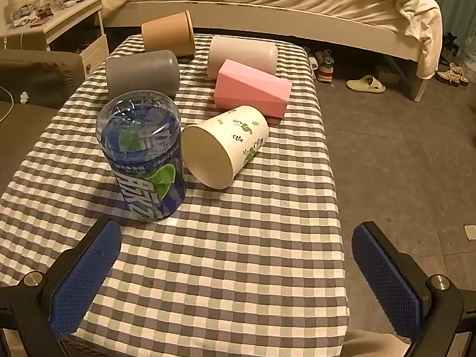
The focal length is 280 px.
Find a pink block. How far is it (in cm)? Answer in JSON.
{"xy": [241, 84], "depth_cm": 35.3}
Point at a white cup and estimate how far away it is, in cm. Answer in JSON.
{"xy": [219, 145], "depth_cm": 25.4}
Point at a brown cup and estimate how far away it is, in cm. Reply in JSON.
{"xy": [171, 32], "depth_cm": 44.5}
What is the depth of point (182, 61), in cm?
49.4
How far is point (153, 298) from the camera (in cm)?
20.2
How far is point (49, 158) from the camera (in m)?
0.30
